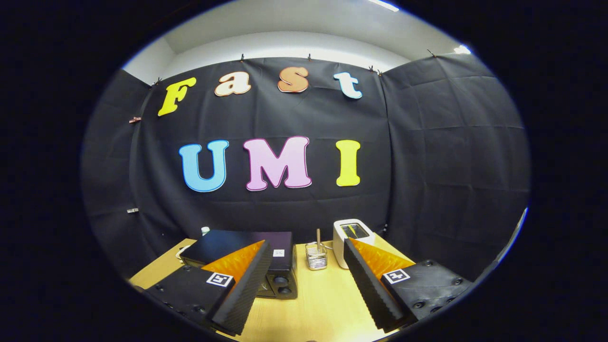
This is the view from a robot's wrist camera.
Q1. From this vantage point, how far off is the spot at [225, 249]? Reply in plain English.
A1. I'd say 14.1 inches.

Q2. Guess how far the spot at [224, 275] is from the lens. Reply in plain English.
A2. About 2.5 inches from the camera.

Q3. Compute the depth of the spot at [213, 119] in camera coordinates. Reply in plain English.
A3. The camera is 29.6 inches from the spot at [213, 119].

Q4. which is deeper the spot at [299, 61] or the spot at [192, 166]
Reply in plain English.
A4. The spot at [299, 61], it's more distant.

Q5. How far away does the spot at [297, 160] sit from the point where this was shot? Reply in plain English.
A5. Its depth is about 33.7 inches.

Q6. What's the z-distance of the spot at [197, 88] from the camera? Reply in plain English.
A6. About 27.6 inches from the camera.

